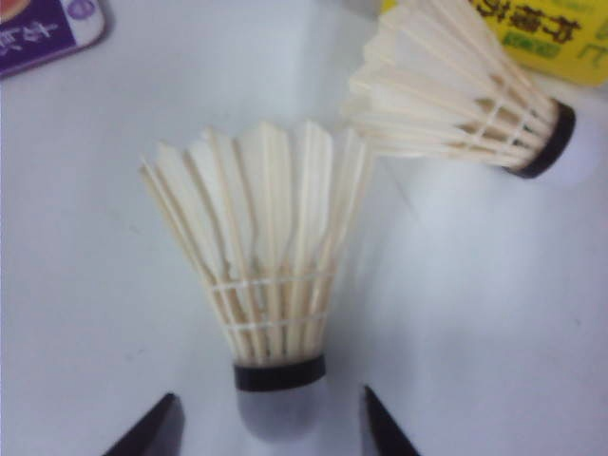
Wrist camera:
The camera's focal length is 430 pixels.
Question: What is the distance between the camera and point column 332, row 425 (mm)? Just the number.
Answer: 133

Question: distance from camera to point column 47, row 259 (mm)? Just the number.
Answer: 148

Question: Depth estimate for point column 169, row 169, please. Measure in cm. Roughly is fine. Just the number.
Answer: 11

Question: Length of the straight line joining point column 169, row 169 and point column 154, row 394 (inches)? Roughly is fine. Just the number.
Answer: 3

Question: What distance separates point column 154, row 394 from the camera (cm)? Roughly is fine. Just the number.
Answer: 14

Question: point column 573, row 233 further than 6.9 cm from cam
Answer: yes

